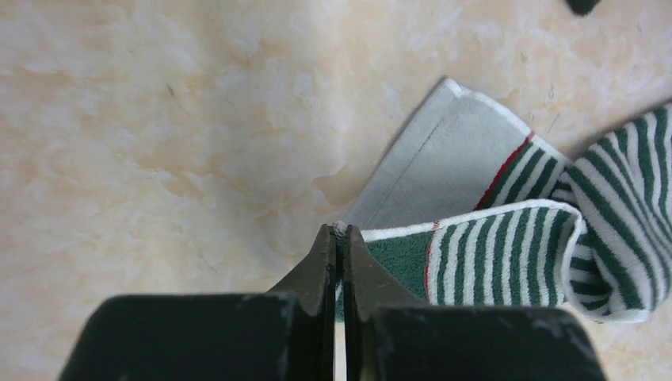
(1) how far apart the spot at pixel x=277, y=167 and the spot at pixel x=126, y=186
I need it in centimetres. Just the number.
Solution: 10.5
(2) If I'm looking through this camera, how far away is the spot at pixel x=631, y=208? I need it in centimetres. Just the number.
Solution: 25.1
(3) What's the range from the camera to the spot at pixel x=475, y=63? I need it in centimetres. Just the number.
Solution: 26.0
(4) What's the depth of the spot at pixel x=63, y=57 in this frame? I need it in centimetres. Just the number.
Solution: 21.8
